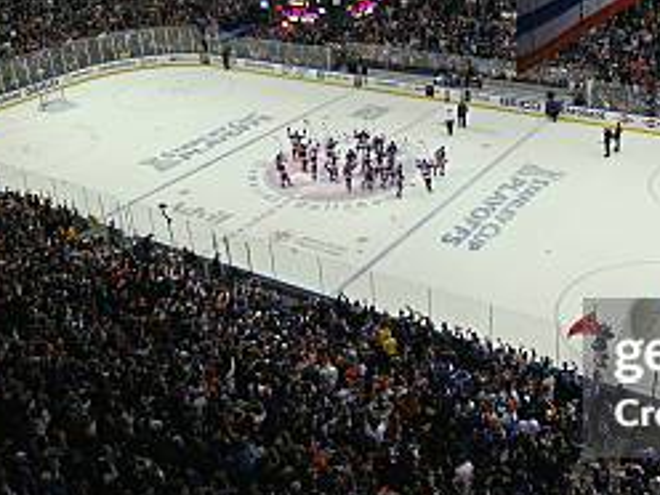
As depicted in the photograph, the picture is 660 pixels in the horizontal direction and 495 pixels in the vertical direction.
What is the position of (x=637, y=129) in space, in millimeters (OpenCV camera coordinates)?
(10293, -3954, 28519)

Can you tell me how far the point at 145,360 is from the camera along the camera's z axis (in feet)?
45.7

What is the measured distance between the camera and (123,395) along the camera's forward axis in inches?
501

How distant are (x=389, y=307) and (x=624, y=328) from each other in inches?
197

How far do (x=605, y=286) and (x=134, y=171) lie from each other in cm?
1541

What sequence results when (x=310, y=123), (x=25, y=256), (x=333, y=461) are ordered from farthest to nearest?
(x=310, y=123) → (x=25, y=256) → (x=333, y=461)

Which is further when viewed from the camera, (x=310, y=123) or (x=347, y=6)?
(x=310, y=123)

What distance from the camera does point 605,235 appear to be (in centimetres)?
2158

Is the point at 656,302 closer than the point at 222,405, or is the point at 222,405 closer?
the point at 222,405

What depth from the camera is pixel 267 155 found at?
95.2 feet

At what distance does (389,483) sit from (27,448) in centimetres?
425

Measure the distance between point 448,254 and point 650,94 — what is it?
454 inches

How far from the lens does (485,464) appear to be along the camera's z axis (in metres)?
11.5

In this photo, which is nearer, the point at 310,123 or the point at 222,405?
the point at 222,405

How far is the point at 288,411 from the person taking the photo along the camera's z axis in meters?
12.5

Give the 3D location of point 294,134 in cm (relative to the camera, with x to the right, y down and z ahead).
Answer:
(-105, -354, 2773)

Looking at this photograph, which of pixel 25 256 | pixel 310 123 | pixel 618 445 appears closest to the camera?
pixel 618 445

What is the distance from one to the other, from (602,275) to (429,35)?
64.0 feet

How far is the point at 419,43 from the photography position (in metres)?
36.8

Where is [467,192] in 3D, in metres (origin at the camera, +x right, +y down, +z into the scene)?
(3.93, -1.56, 24.92)

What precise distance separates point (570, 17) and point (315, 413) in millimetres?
7759

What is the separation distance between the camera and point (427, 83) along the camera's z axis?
34.3 m

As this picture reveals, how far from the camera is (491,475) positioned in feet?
36.5
